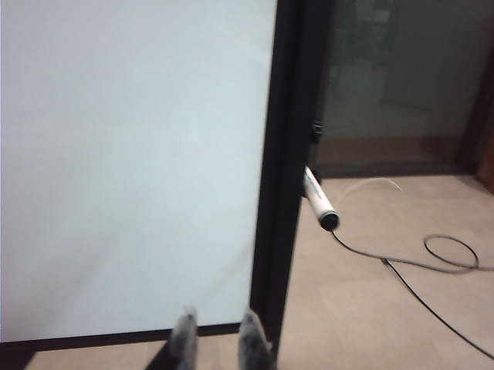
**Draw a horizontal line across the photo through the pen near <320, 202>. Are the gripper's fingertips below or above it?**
below

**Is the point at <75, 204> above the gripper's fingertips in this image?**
yes

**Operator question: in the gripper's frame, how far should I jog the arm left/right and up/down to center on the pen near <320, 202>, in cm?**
6.1 centimeters right and 7.7 centimeters down

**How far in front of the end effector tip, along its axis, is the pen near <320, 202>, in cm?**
17.0 centimeters

